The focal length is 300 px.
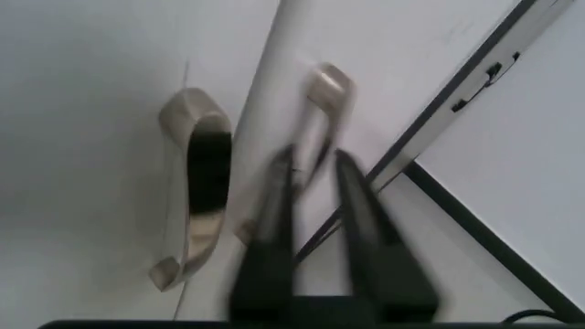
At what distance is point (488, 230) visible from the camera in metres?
0.848
